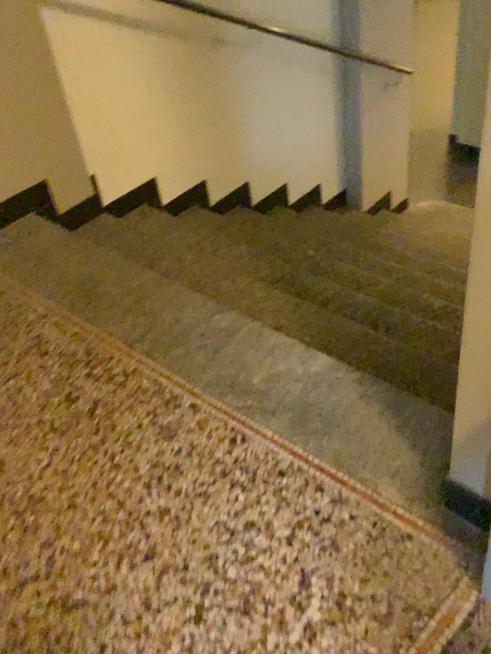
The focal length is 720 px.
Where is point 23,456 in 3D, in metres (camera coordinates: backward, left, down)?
(-1.82, 0.55, 0.32)

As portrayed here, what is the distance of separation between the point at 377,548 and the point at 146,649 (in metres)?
0.50

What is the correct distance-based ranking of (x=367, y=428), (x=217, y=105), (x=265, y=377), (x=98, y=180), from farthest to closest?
(x=217, y=105)
(x=98, y=180)
(x=265, y=377)
(x=367, y=428)

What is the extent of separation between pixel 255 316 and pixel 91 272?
1.86 ft

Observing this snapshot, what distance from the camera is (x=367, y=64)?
13.4 ft

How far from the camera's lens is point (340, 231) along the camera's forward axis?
3850 mm

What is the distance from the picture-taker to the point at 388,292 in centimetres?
284

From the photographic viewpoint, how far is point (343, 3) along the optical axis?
3879mm

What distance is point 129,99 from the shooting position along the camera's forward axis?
3073mm

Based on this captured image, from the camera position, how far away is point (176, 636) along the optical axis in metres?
1.42

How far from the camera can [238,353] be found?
2.00 metres

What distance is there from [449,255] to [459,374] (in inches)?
99.1

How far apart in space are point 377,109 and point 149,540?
3.43m

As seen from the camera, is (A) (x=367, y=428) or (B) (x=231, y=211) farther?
(B) (x=231, y=211)

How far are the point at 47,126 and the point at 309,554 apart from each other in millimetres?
1895

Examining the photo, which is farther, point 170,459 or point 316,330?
point 316,330

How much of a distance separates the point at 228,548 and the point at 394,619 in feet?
1.22

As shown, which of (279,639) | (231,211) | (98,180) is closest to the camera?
(279,639)

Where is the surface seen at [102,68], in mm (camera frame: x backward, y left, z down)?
(-2902, 583, -1053)

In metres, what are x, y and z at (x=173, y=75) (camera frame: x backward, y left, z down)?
(-3.22, 0.33, -1.14)

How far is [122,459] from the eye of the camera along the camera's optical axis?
177cm

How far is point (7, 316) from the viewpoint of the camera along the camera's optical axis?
2266 millimetres

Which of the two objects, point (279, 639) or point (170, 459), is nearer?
point (279, 639)
